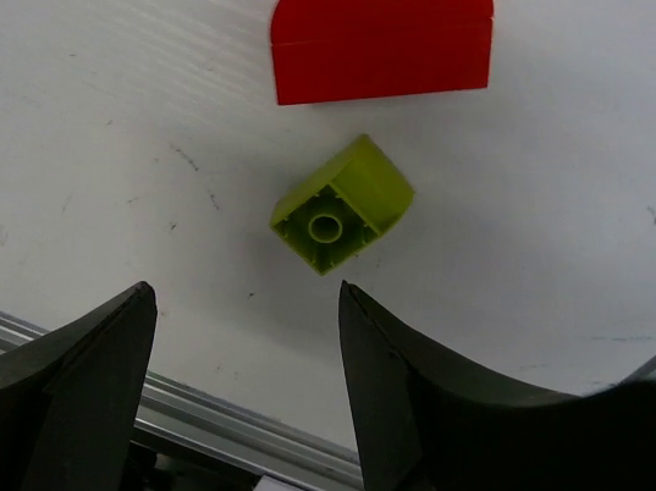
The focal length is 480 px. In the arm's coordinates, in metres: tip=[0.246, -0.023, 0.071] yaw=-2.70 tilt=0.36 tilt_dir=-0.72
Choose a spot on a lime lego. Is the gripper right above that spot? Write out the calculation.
Lime lego: at (342, 203)
Where the gripper would land: (271, 211)
Error right in the picture: about 0.028 m
Error up in the picture: about 0.006 m
Picture right, in the arm's axes = (cos(yaw), sin(yaw)) = (cos(-2.70), sin(-2.70)) = (-0.904, -0.427)
Picture up, in the arm's axes = (-sin(yaw), cos(yaw)) = (0.427, -0.904)
Move = error right * picture right + error up * picture up = 0.028 * (-0.904, -0.427) + 0.006 * (0.427, -0.904) = (-0.023, -0.017) m
New position = tip + move = (0.246, -0.023) + (-0.023, -0.017) = (0.223, -0.040) m
Length of the move = sqrt((-0.023)^2 + (-0.017)^2) = 0.029 m
Lined up (within 0.02 m)? 0.029 >= 0.02, so no
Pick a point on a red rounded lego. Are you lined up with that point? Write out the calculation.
Red rounded lego: at (384, 27)
Where the gripper would land: (271, 211)
Error right in the picture: about 0.034 m
Error up in the picture: about 0.072 m
Picture right, in the arm's axes = (cos(yaw), sin(yaw)) = (cos(-2.70), sin(-2.70)) = (-0.904, -0.427)
Picture up, in the arm's axes = (-sin(yaw), cos(yaw)) = (0.427, -0.904)
Move = error right * picture right + error up * picture up = 0.034 * (-0.904, -0.427) + 0.072 * (0.427, -0.904) = (0.000, -0.080) m
New position = tip + move = (0.246, -0.023) + (0.000, -0.080) = (0.246, -0.103) m
Length of the move = sqrt(0.000^2 + (-0.080)^2) = 0.080 m
Lined up (within 0.02 m)? 0.080 >= 0.02, so no
